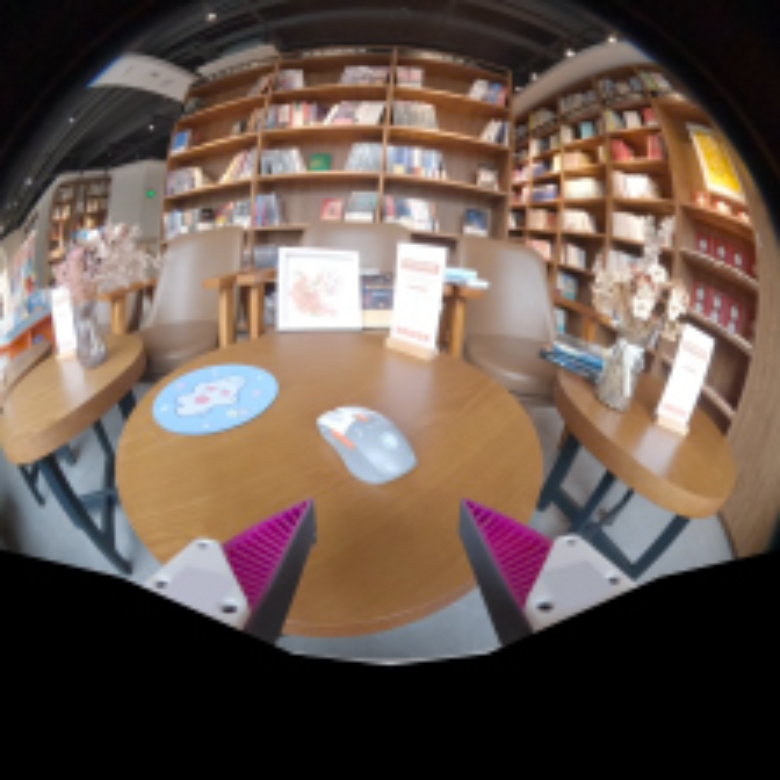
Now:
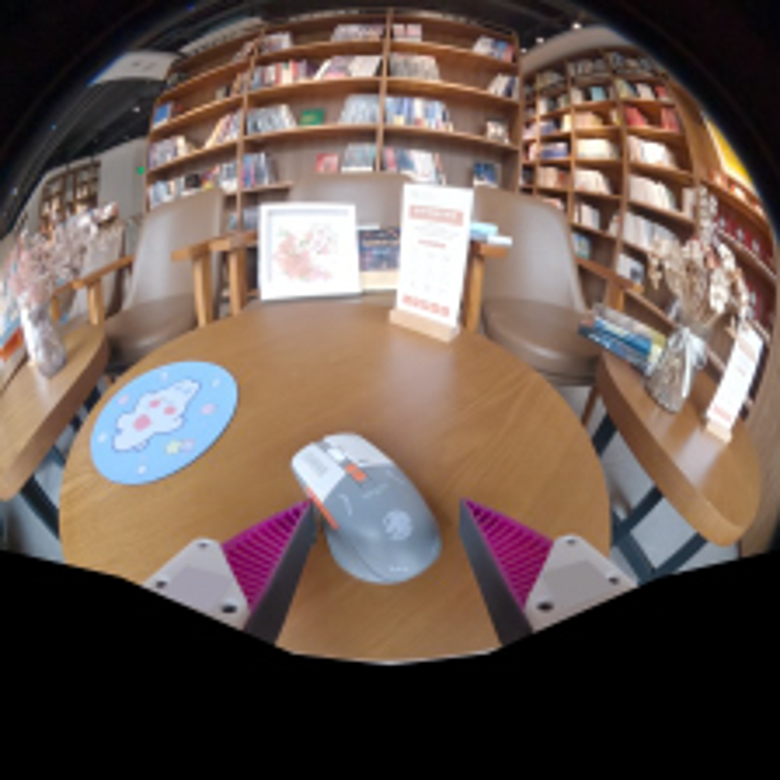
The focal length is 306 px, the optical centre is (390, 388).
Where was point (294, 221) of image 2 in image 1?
[307, 263]
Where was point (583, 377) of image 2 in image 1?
[546, 395]
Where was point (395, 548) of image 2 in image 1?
[387, 452]
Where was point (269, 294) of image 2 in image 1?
[285, 325]
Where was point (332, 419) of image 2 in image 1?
[346, 401]
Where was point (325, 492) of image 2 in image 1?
[346, 425]
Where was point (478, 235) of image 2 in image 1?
[459, 279]
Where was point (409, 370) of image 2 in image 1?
[398, 376]
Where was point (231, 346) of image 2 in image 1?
[266, 357]
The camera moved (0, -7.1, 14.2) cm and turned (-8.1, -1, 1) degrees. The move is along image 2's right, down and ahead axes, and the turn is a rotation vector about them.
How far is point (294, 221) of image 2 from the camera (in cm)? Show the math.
In image 1: (307, 263)
Lens distortion: too large to triangulate
Estimated depth ≈ 74.3 cm
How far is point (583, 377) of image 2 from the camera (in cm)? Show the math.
In image 1: (546, 395)
Lens distortion: too large to triangulate
Estimated depth ≈ 67.0 cm
